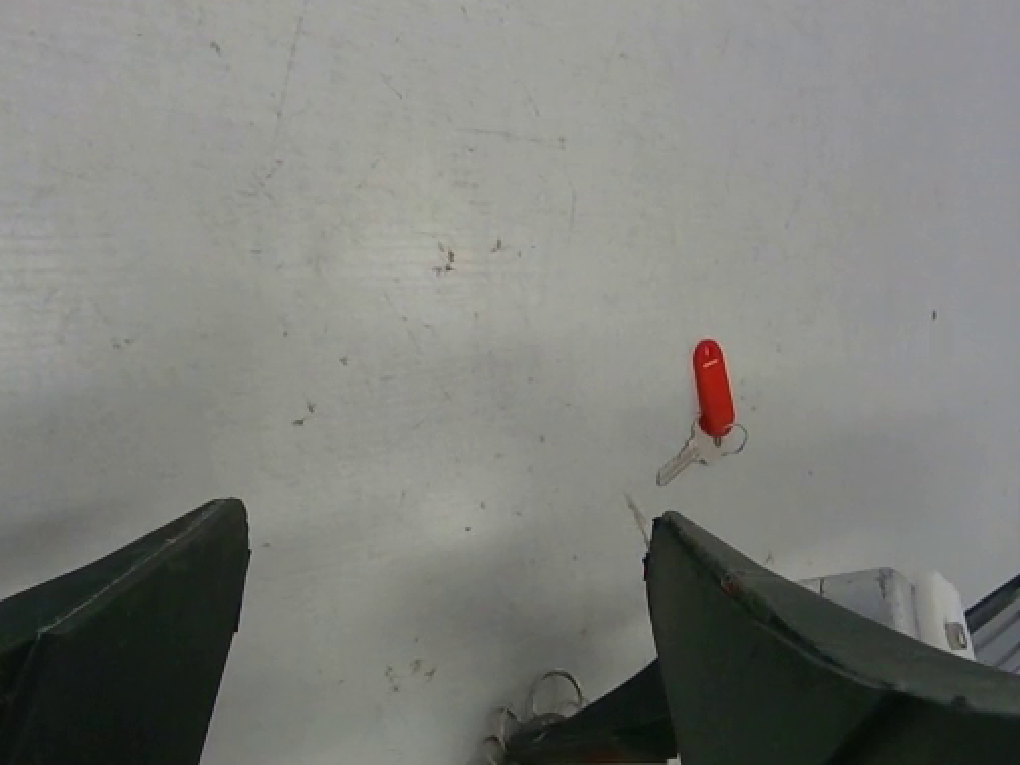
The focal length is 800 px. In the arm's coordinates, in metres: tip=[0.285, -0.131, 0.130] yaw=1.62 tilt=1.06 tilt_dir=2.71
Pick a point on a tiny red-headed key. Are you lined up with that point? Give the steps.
Tiny red-headed key: at (709, 362)
Going straight down, the gripper lands at: (210, 485)
Gap right in the picture ≈ 0.247 m
Gap up in the picture ≈ 0.052 m
Picture right, in the arm's axes = (cos(yaw), sin(yaw)) = (cos(1.62), sin(1.62)) = (-0.049, 0.999)
Picture up, in the arm's axes = (-sin(yaw), cos(yaw)) = (-0.999, -0.049)
Move = gap right * picture right + gap up * picture up = 0.247 * (-0.049, 0.999) + 0.052 * (-0.999, -0.049) = (-0.064, 0.244) m
Target = tip + move = (0.285, -0.131) + (-0.064, 0.244) = (0.221, 0.113) m
Length of the move = sqrt((-0.064)^2 + 0.244^2) = 0.252 m
Lined up (within 0.02 m)? 0.252 >= 0.02, so no
